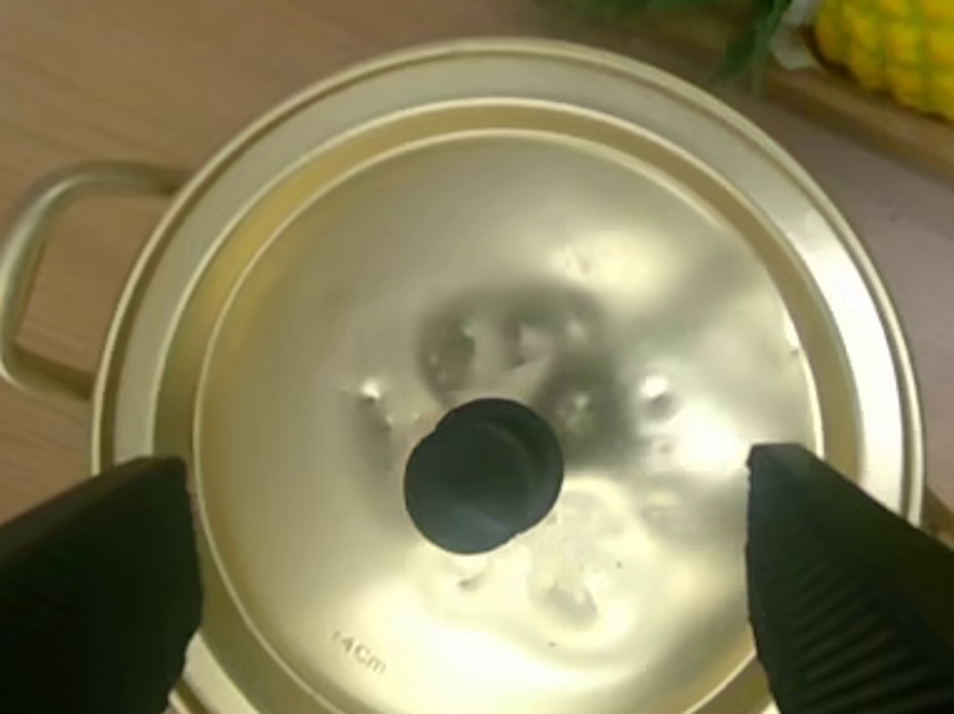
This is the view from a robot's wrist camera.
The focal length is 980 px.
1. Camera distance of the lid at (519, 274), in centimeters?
~19.9 centimeters
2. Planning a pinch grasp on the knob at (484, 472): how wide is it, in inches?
~1.3 inches
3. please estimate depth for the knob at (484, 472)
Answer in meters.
~0.172 meters
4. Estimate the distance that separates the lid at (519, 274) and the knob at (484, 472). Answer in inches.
~1.7 inches
